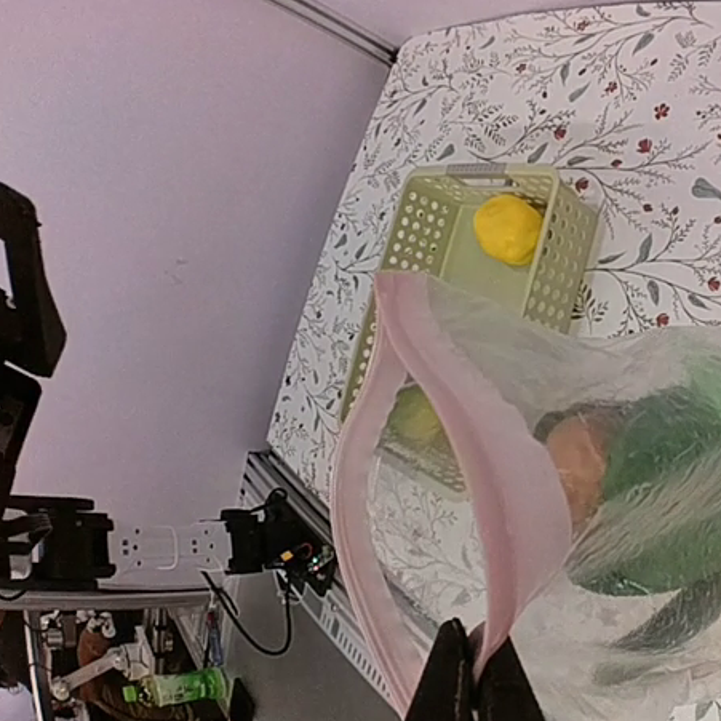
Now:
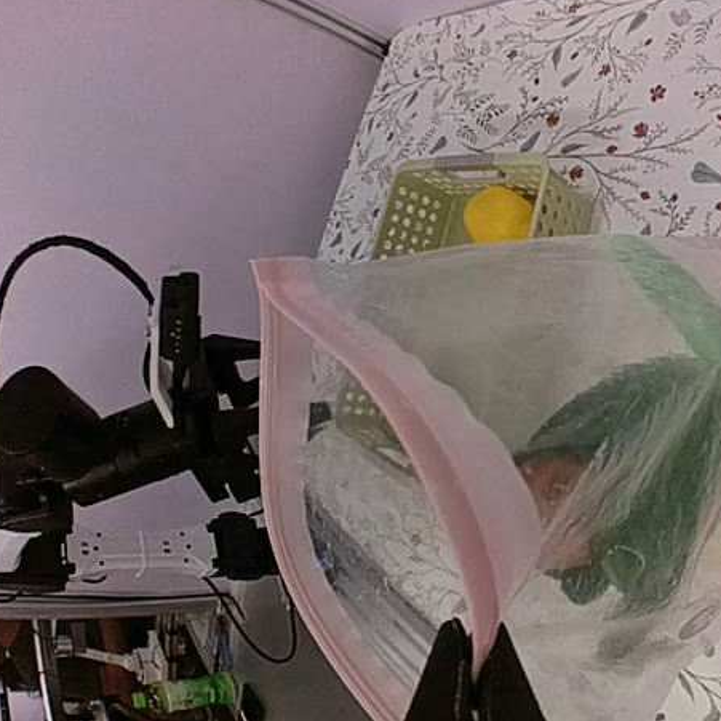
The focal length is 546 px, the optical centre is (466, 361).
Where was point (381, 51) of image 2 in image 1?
[389, 58]
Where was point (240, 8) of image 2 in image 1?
[254, 10]
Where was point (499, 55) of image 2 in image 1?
[508, 67]
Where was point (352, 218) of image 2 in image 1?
[357, 220]
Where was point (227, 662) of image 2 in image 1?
[218, 657]
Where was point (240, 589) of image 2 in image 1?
[234, 583]
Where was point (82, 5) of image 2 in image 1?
out of view
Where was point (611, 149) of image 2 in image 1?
[616, 163]
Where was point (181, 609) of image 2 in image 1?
[174, 603]
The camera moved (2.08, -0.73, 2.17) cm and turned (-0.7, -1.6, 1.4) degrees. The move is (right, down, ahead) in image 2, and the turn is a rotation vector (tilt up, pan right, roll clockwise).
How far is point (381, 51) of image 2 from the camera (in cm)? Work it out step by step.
Match in image 1: (389, 58)
Lens distortion: too large to triangulate
Depth by eye: about 80.5 cm
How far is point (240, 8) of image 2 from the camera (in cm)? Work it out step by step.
Match in image 1: (254, 10)
Lens distortion: too large to triangulate
Depth by eye: about 64.8 cm
